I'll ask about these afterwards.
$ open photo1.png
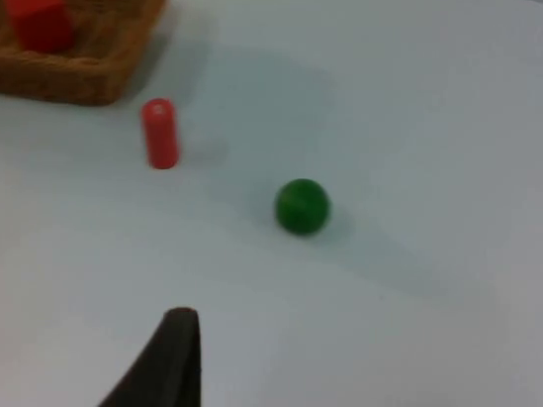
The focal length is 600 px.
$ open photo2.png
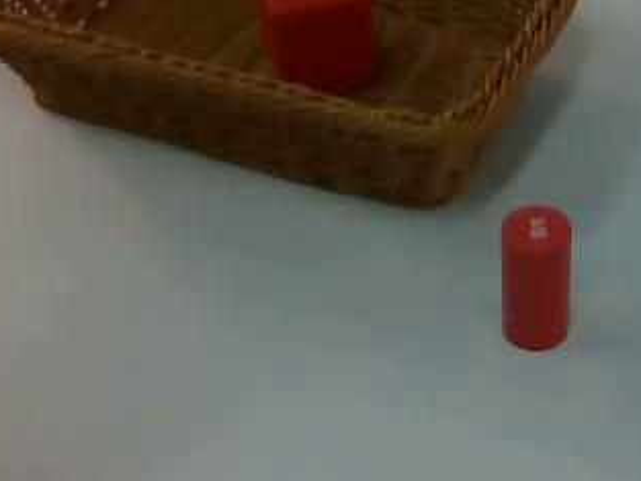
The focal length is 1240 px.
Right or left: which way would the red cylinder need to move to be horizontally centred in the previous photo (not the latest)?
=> right
